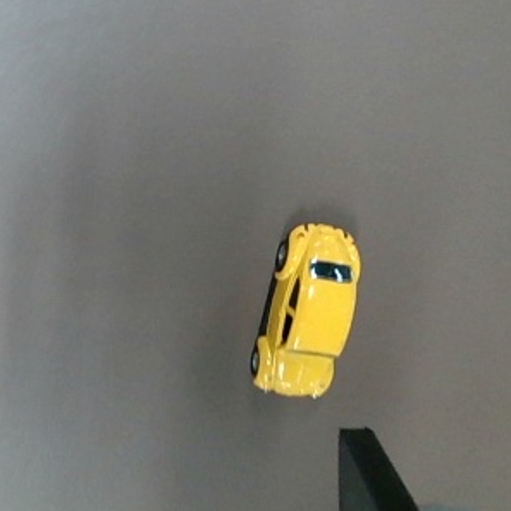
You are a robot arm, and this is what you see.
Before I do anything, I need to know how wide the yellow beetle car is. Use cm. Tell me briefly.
The width of the yellow beetle car is 5.0 cm.
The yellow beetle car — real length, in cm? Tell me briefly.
Measured end to end, the yellow beetle car is approximately 10.4 cm.
